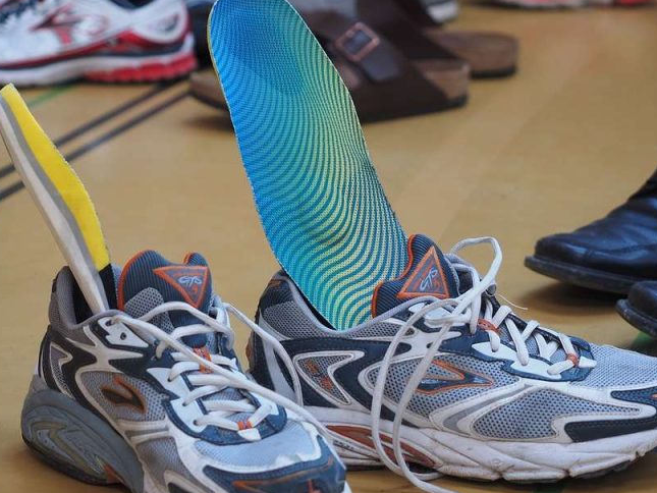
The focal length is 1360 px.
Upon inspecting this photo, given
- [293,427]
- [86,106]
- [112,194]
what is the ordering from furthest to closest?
[86,106], [112,194], [293,427]

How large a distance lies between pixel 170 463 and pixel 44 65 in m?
1.55

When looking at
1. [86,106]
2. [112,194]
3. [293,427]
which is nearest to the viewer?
[293,427]

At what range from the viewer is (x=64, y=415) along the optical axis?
1227 mm

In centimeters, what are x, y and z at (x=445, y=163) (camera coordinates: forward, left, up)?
(214, -18, 13)

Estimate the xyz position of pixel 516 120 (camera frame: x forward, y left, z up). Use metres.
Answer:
(2.37, -0.33, 0.22)

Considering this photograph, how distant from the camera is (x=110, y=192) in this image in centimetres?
203

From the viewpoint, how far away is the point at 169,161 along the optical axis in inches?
85.4

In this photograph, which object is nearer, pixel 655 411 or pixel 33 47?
pixel 655 411

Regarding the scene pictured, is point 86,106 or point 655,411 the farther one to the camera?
point 86,106

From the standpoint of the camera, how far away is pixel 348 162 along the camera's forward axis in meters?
1.35

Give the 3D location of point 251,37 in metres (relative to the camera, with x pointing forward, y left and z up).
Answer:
(1.31, 0.07, 0.20)

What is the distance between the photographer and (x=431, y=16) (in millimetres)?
2589

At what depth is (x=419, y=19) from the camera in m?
2.57

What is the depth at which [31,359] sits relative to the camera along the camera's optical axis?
59.0 inches

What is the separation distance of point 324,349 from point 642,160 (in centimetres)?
107

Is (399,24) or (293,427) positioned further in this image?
(399,24)

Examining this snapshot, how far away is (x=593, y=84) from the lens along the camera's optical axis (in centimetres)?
258

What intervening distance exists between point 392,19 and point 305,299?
129 cm

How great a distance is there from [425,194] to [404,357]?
82 centimetres

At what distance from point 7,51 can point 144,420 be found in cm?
150

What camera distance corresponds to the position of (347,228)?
52.4 inches

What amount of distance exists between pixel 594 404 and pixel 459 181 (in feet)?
2.93
